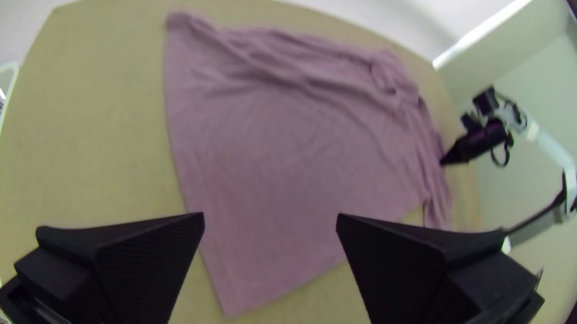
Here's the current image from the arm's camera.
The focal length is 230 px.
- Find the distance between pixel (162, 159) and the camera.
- Pixel (162, 159) sits about 222 millimeters away.
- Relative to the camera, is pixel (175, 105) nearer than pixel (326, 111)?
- yes
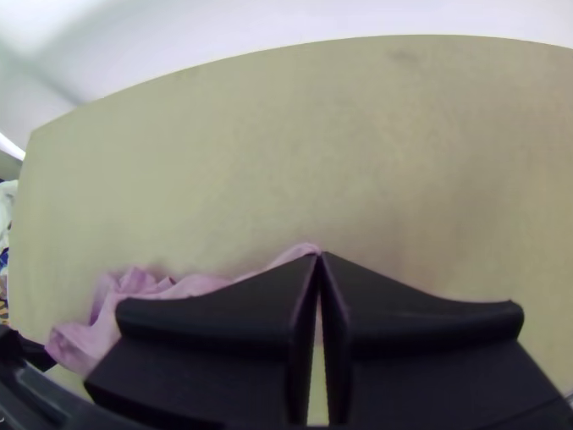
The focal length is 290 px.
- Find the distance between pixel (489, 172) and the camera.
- Pixel (489, 172) sits about 240 millimeters away.
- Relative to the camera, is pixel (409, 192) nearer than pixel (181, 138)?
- yes
